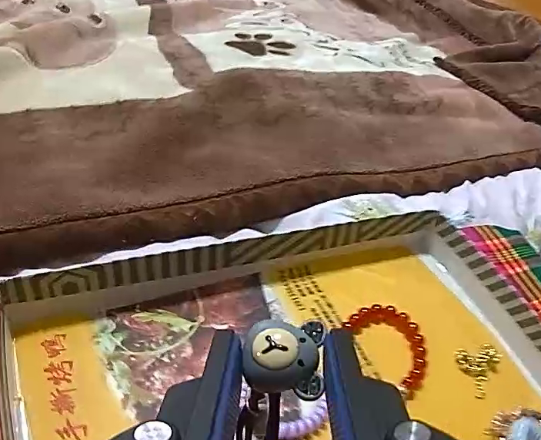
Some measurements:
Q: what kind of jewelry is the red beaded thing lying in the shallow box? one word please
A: bracelet
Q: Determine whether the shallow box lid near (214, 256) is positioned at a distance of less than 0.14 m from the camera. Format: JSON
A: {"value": false}
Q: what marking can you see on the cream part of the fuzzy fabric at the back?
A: there's a dark brown paw print on it.
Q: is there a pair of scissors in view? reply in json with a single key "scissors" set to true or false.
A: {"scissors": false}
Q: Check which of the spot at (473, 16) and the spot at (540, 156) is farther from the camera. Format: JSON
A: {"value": "spot at (473, 16)"}
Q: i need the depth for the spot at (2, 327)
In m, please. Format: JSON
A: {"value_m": 0.231}
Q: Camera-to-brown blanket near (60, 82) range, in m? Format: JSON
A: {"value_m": 0.594}
